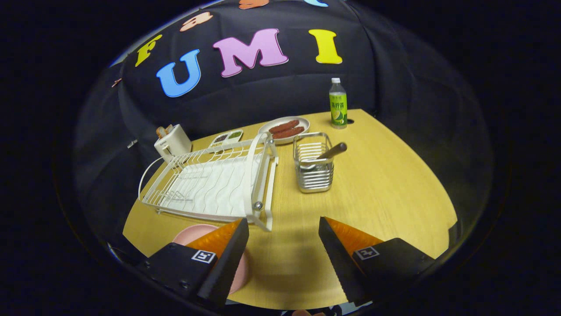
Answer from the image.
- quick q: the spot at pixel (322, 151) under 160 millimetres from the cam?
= no
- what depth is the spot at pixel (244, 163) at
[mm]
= 425
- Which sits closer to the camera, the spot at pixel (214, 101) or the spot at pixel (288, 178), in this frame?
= spot at pixel (288, 178)
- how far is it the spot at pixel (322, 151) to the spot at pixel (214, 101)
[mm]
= 641
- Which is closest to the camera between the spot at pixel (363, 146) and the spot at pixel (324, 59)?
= spot at pixel (363, 146)
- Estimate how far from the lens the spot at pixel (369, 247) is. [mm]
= 67
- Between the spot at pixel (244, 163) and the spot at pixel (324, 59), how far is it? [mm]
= 707
